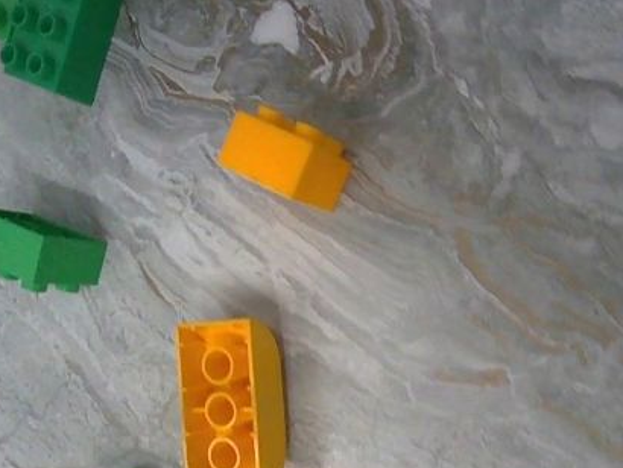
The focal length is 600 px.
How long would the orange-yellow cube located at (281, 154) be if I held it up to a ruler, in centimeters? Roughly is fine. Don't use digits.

Four centimetres.

